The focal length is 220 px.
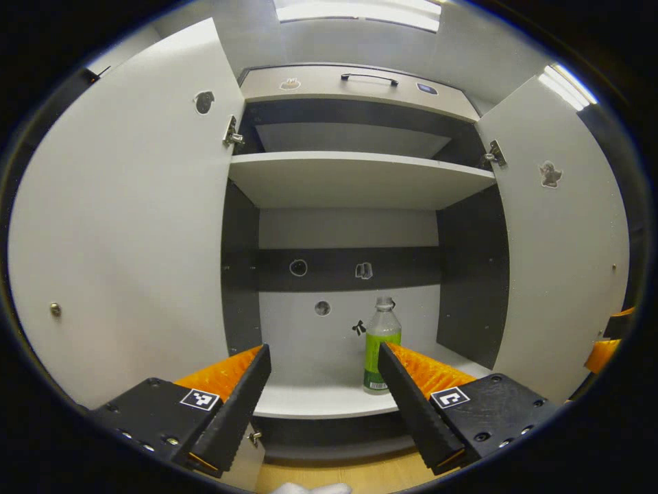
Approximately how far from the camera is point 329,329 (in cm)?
52.6

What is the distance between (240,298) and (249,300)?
6.0cm

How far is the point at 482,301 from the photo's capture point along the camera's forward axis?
1.226 ft

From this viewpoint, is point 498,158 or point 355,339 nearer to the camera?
point 498,158

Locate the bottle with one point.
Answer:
[374, 356]

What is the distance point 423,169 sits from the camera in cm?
31.6

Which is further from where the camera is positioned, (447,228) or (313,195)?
(447,228)

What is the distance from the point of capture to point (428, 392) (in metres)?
0.075

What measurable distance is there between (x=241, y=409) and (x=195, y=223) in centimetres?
19.3

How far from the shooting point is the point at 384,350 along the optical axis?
136 mm

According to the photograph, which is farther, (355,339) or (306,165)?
(355,339)

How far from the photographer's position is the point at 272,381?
1.218ft

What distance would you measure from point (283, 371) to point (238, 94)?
24.46 inches

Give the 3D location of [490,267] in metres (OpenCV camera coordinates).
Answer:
(0.323, 0.044, 0.356)

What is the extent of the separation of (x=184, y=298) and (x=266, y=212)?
39.3cm

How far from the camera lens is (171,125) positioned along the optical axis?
0.124m

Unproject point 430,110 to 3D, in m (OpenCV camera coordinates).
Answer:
(0.194, -0.299, 0.313)

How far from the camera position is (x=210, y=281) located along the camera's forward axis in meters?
0.227
